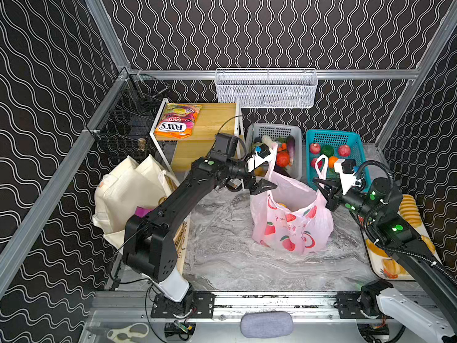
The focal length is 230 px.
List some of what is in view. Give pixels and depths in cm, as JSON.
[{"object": "grey foam pad", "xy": [263, 324], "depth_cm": 70.2}, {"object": "orange Fox's candy bag", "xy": [176, 120], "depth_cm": 79.5}, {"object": "aluminium linear rail", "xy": [229, 306], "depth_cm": 77.0}, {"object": "white handled scissors", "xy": [126, 333], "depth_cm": 70.5}]
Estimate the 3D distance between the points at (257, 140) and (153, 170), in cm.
55.1
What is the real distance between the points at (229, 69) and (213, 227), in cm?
65.7
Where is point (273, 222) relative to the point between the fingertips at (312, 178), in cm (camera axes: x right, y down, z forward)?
-11.4, 15.4, 8.8
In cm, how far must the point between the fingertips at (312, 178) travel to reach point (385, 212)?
21.9
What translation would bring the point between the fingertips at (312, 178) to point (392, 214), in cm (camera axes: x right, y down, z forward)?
16.1, 8.0, -13.6
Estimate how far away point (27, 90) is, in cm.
54.2
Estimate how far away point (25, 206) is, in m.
0.537
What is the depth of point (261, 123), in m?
1.171
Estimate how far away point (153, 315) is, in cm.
74.1
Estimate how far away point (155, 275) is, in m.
0.452
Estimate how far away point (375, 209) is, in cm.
54.5
